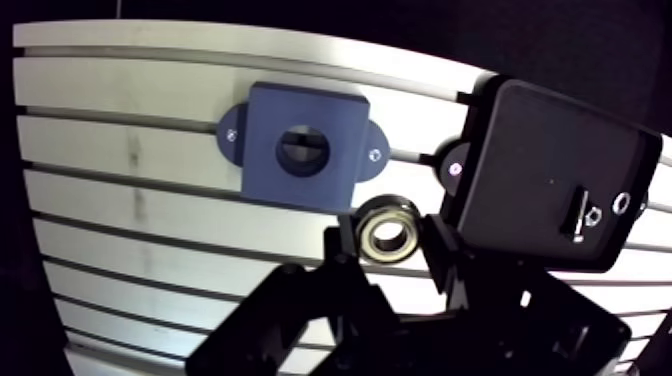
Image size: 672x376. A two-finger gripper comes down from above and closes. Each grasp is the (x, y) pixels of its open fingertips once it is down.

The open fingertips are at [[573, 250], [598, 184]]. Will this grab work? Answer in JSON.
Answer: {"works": true}

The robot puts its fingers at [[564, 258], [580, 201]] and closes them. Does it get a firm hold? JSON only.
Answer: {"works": false, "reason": "finger_hits_object"}

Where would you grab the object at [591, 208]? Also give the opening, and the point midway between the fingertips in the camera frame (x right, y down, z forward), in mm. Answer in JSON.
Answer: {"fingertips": [[556, 246], [601, 192]], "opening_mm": 65, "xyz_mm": [230, 25, 286]}

